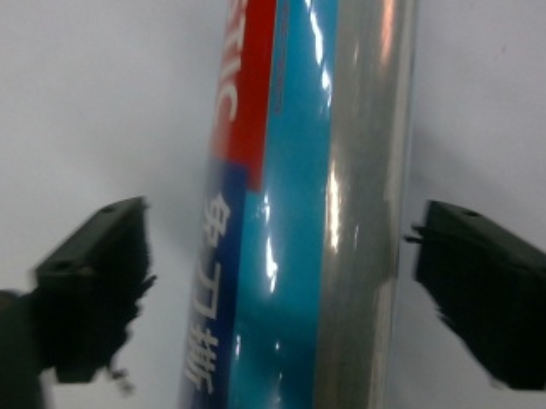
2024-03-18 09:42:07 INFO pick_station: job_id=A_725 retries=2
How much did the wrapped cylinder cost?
Can't tell from the photo.
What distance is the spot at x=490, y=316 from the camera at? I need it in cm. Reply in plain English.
The depth of the spot at x=490, y=316 is 7.7 cm.
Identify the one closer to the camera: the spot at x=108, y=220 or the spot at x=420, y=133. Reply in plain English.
Out of the spot at x=108, y=220 and the spot at x=420, y=133, closest to the camera is the spot at x=108, y=220.
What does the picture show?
A shiny, cylinder-shaped item with a red, blue and teal label lies on a pale surface between two dark gripper fingers.
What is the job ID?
The job ID is A_725.
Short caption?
Shiny wrapped cylinder between dark gripper fingers
